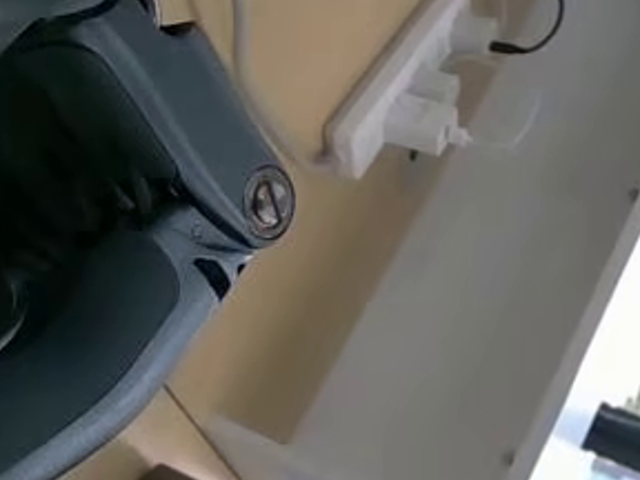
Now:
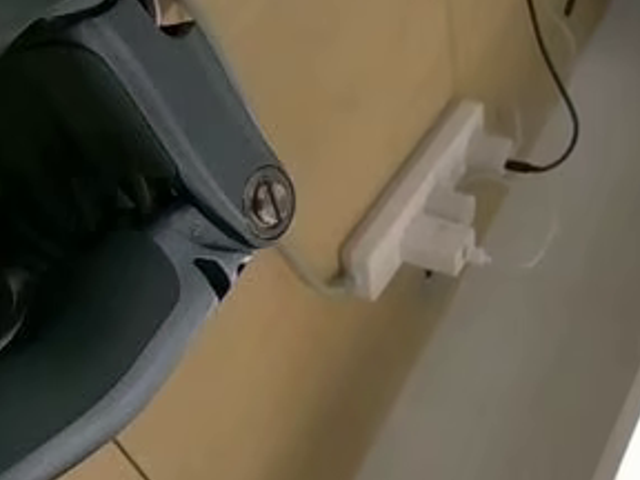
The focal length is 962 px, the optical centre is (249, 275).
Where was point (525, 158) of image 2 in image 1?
[510, 40]
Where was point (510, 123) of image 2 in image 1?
[495, 4]
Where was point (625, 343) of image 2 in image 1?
[603, 226]
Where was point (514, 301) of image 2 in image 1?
[496, 185]
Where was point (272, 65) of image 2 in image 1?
out of view
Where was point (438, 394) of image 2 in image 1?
[420, 276]
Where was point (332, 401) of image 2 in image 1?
[315, 279]
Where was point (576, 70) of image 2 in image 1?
out of view
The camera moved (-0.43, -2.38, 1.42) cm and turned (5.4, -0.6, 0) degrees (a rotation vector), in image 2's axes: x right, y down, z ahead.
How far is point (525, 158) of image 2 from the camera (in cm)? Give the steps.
Same point in image 1: (510, 40)
Lens distortion: small
With the camera's turn undone = (510, 40) rotated by (-5.4, 0.6, 0) degrees = (516, 134)
Disparity in y = 134 − 158 = -24 px
Pixels from centre = 134 − 275 = -141 px
Depth = (focal length × move down − pixels from centre × move ahead) ÷ disparity = (962 × (-2.38) − (-141) × 1.42) ÷ (-24) = (-2289.56 − (-200.22)) ÷ (-24) = -2089.34 ÷ (-24) = 87.1 cm
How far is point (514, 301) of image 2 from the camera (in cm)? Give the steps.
Same point in image 1: (496, 185)
Lens distortion: small
With the camera's turn undone = (496, 185) rotated by (-5.4, 0.6, 0) degrees = (506, 276)
Disparity in y = 276 − 301 = -25 px
Pixels from centre = 276 − 275 = 1 px
Depth = (focal length × move down − pixels from centre × move ahead) ÷ disparity = (962 × (-2.38) − 1 × 1.42) ÷ (-25) = (-2289.56 − 1.42) ÷ (-25) = -2290.98 ÷ (-25) = 91.6 cm
